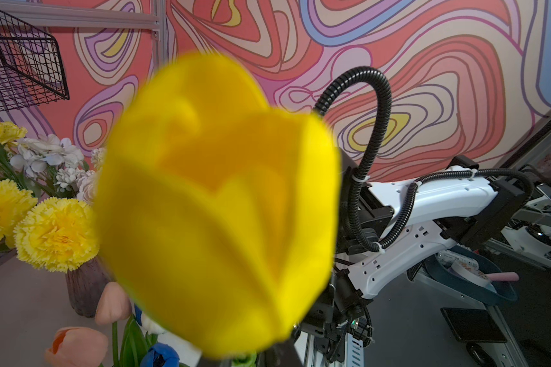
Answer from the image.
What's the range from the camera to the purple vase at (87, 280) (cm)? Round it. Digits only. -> 40
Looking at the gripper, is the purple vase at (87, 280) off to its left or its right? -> left
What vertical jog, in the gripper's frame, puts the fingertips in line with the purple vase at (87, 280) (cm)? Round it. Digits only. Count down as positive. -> 23
